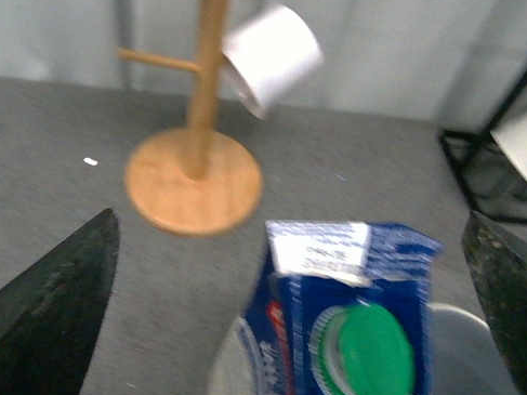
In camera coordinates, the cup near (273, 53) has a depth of 33 cm.
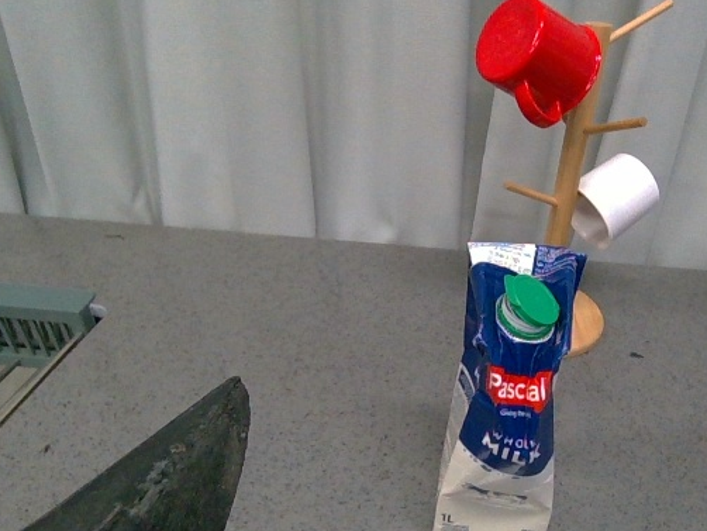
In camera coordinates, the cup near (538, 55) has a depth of 39 cm.
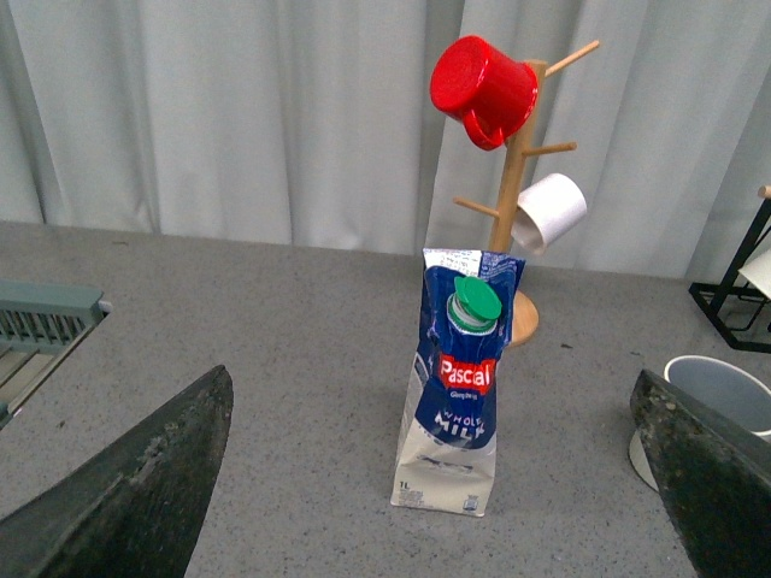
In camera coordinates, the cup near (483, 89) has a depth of 39 cm.
